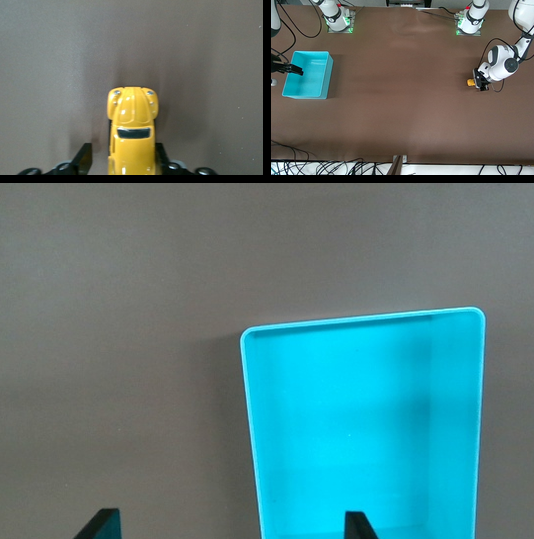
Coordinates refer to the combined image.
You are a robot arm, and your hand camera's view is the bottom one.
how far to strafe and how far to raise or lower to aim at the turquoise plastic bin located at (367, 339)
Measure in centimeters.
Just 14.7 cm right and 7.3 cm up.
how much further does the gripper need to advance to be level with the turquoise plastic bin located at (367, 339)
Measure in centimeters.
About 32.2 cm along the axis.
